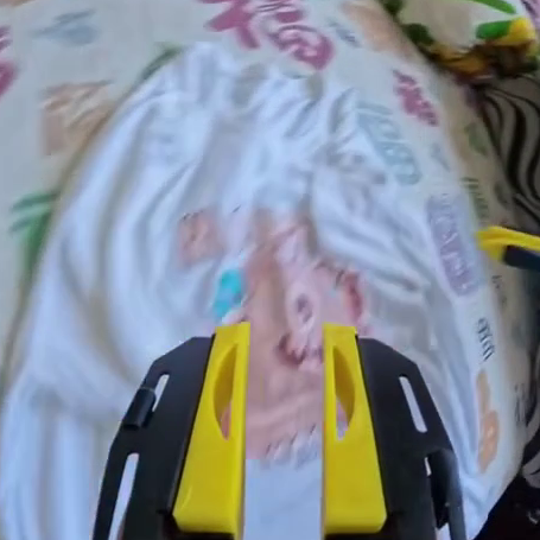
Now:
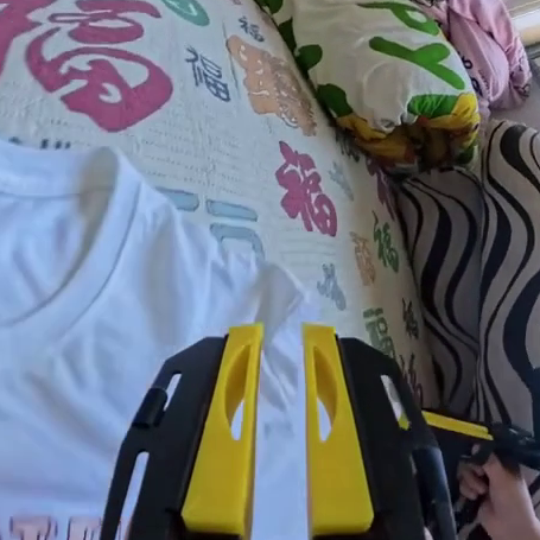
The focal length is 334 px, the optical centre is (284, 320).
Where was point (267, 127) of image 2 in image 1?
[382, 60]
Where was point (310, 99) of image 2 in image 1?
[403, 36]
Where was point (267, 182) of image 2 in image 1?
[390, 96]
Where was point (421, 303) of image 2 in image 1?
[509, 182]
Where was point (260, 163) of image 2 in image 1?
[384, 84]
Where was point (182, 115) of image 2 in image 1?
[342, 61]
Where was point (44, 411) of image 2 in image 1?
[329, 184]
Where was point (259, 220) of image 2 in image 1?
[391, 121]
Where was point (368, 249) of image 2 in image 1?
[462, 140]
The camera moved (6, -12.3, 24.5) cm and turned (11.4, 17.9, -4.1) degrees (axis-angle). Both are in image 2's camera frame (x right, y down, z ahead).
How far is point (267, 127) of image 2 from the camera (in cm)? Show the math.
Match in image 1: (382, 60)
Lens distortion: too large to triangulate
Depth by eye ≈ 36.4 cm
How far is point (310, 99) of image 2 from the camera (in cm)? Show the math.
Match in image 1: (403, 36)
Lens distortion: too large to triangulate
Depth by eye ≈ 50.3 cm
